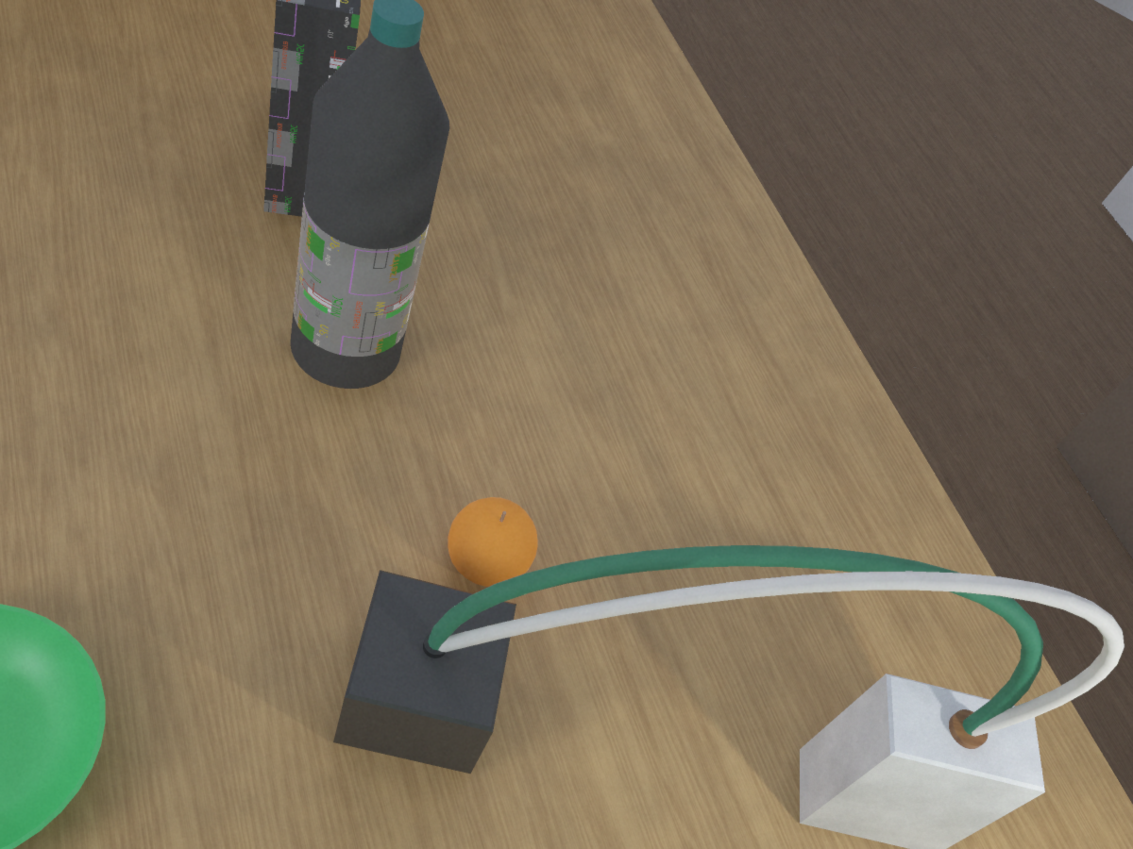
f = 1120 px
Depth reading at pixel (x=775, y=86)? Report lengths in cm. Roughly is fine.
283
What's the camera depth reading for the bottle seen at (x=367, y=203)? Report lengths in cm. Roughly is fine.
72
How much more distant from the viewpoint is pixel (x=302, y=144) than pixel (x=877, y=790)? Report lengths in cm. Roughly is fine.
21
